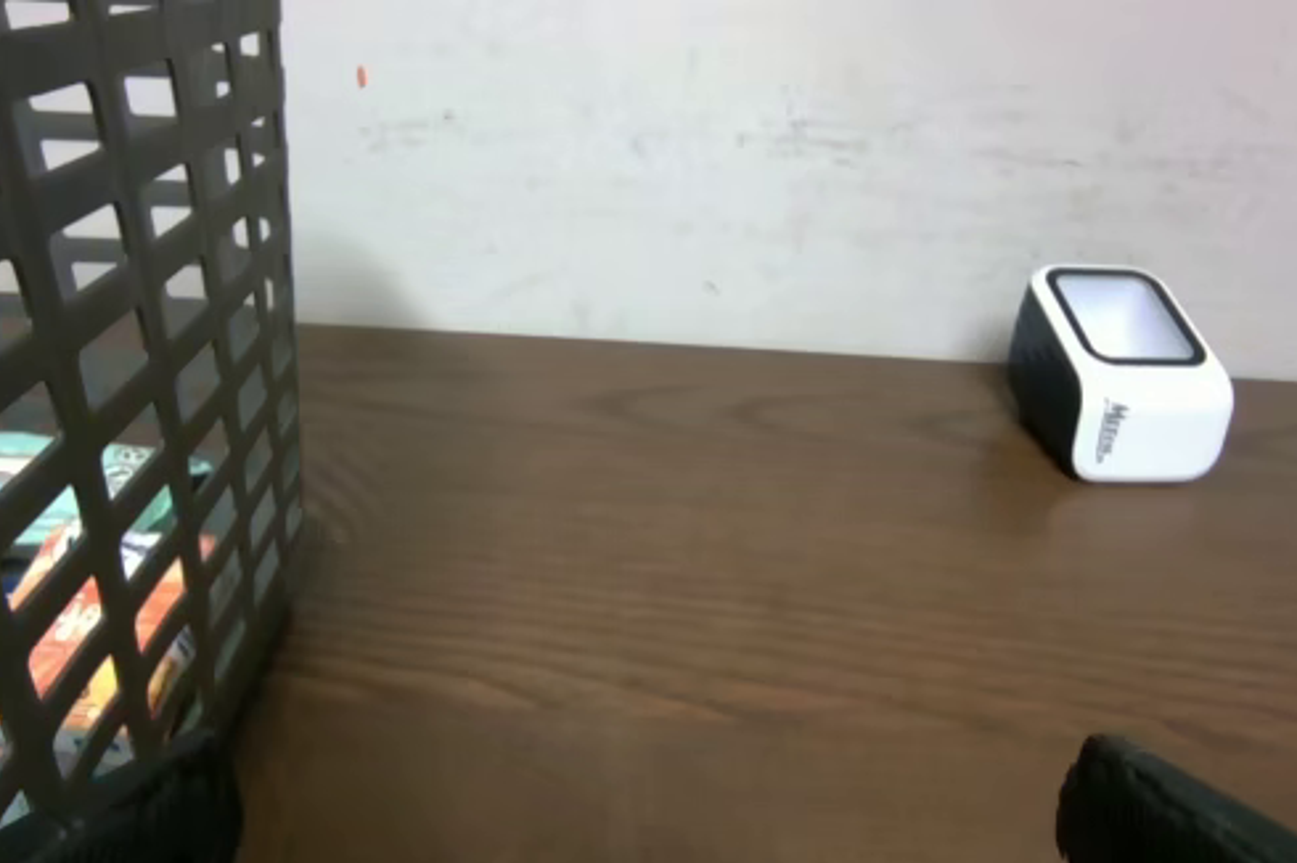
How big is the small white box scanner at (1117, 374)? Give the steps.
Actual size ≈ 12.0 cm
Opposite edges: (1009, 369), (1228, 380)
Size in the image = √((1228 − 1009)² + (380 − 369)²) = 219 px
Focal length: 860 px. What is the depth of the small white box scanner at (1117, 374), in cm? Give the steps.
Depth = focal length × actual size ÷ size in the image = 860 × 12.0 ÷ 219 = 47.1 cm
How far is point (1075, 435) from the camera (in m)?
0.461
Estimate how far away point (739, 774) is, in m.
0.302
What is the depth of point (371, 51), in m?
0.526
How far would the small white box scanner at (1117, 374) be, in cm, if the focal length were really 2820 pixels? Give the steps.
Depth = focal length × actual size ÷ size in the image = 2820 × 12.0 ÷ 219 = 154.5 cm
